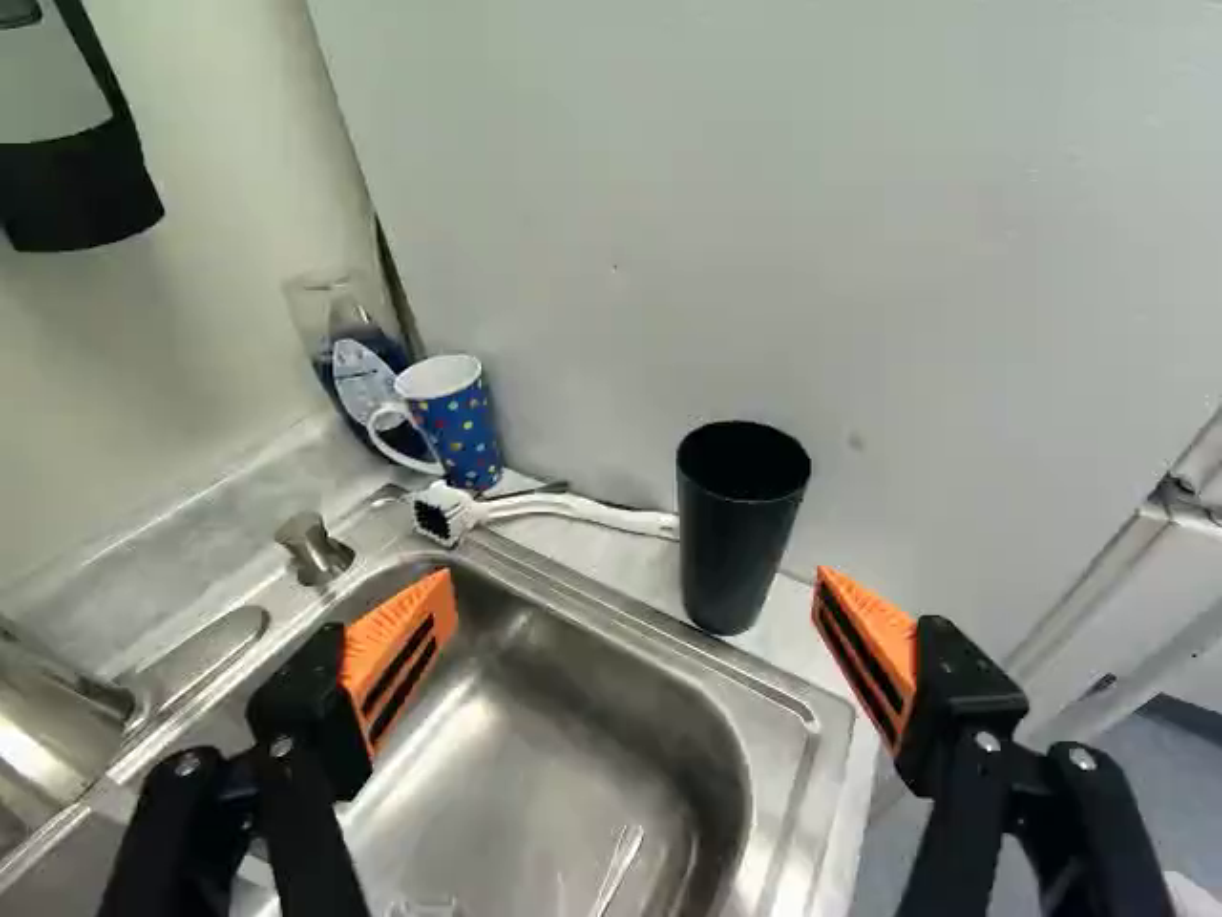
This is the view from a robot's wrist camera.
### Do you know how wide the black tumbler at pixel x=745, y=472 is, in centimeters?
7.6cm

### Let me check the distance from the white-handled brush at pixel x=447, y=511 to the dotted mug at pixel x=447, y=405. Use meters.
0.105m

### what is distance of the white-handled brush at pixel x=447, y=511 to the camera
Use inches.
18.0in

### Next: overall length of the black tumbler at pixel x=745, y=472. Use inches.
6.9in

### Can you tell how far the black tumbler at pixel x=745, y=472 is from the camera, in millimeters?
356mm

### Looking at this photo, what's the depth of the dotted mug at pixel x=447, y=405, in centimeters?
45.5cm

